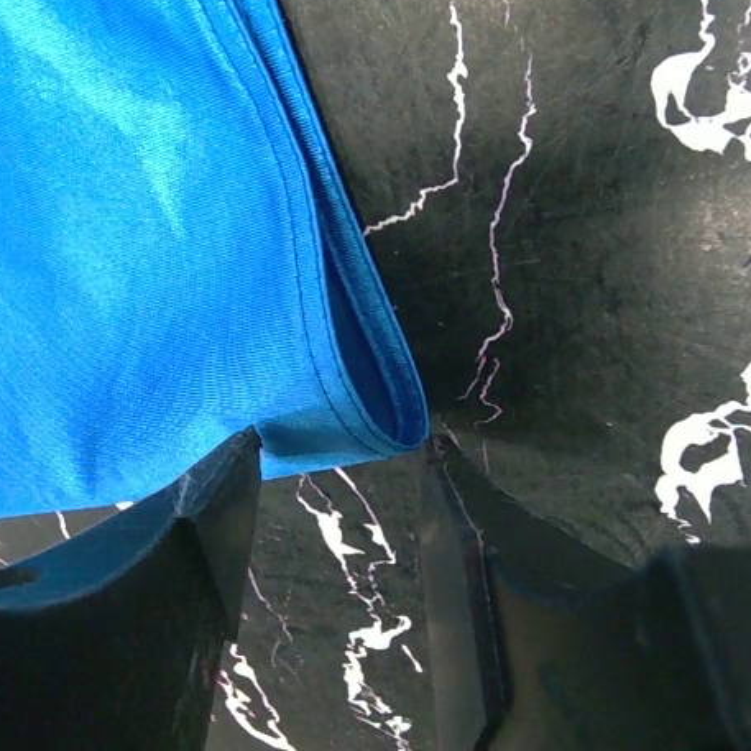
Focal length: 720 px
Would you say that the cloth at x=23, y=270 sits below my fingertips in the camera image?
No.
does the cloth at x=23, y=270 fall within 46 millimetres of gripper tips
No.
